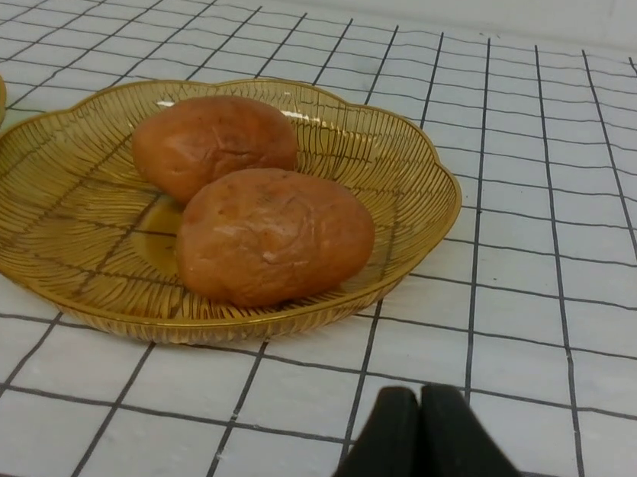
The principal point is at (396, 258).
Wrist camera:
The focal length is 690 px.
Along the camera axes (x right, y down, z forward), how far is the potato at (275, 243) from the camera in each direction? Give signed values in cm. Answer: (-5.5, -0.7, 31.4)
